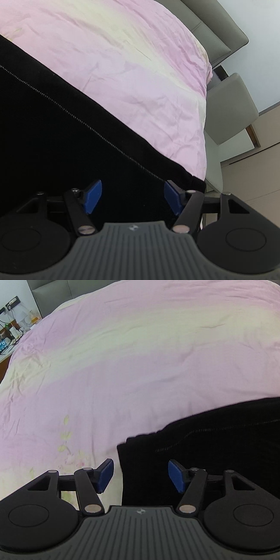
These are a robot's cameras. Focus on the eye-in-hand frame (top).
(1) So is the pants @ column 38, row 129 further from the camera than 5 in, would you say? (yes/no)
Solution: yes
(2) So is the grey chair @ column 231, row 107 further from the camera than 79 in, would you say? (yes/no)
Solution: no
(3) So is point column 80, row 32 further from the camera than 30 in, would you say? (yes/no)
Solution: no
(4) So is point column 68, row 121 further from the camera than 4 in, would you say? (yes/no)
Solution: yes
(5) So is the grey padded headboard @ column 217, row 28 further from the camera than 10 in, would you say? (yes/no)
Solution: yes
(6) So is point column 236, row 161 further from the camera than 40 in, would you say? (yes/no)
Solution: yes
